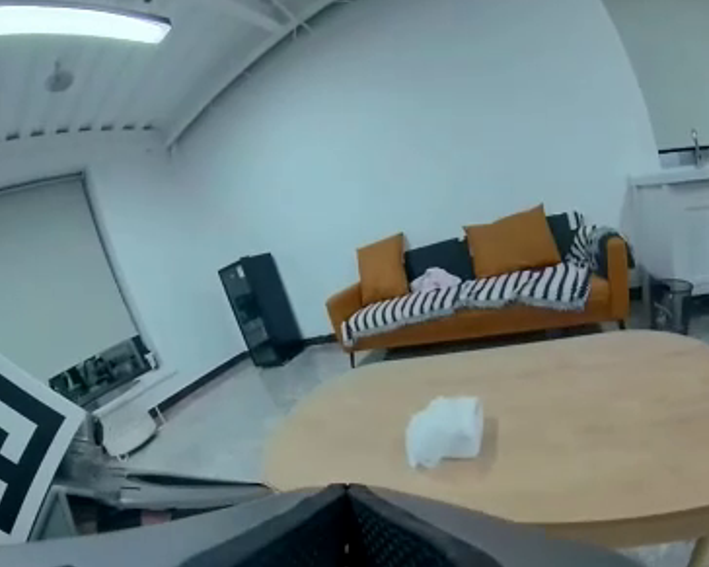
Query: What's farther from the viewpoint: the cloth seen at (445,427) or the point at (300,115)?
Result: point at (300,115)
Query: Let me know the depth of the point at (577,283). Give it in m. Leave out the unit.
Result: 1.21
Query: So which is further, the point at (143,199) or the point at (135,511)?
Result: point at (143,199)
